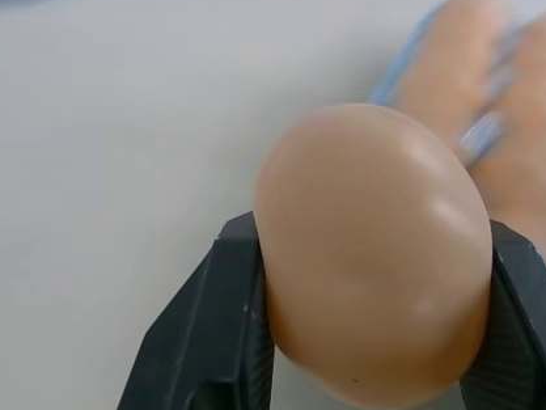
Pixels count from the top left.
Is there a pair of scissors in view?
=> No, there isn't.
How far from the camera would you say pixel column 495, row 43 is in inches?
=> 9.1in
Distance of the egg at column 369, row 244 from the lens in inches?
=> 2.7in
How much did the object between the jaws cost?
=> The photo can't tell me that.
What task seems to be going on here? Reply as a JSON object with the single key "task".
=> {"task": "picking up or moving an egg with the gripper"}
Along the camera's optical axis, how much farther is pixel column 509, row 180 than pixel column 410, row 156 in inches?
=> 3.4in
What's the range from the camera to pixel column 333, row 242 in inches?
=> 2.8in
